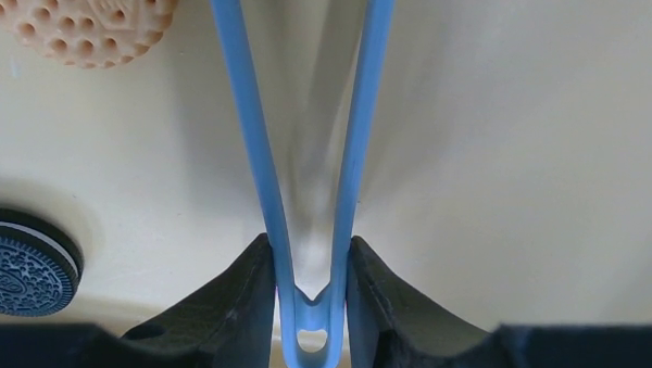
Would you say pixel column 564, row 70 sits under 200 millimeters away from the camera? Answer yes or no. yes
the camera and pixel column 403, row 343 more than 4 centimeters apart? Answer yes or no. yes
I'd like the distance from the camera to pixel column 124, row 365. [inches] roughly 1.5 inches
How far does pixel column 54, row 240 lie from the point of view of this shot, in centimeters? roughly 15.6 centimeters
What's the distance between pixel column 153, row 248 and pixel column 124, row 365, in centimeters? roughly 13.6 centimeters
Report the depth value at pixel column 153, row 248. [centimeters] roughly 16.7 centimeters
